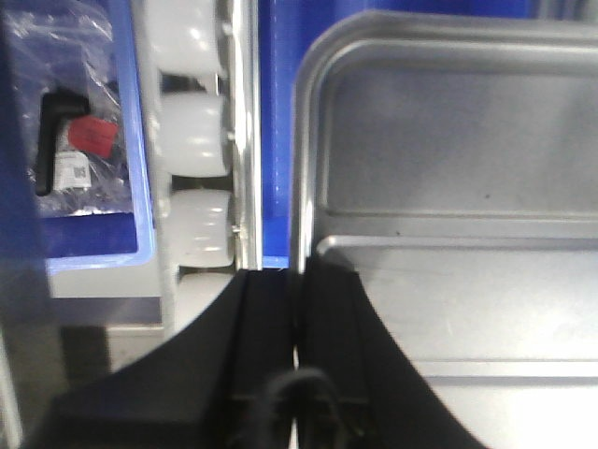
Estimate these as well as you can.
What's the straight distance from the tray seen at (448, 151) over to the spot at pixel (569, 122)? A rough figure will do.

3 cm.

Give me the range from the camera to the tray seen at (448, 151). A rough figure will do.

12 cm.

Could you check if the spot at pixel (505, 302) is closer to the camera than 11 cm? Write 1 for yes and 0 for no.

0

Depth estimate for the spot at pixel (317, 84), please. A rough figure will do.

10 cm.

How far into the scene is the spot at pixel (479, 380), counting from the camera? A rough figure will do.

14 cm.

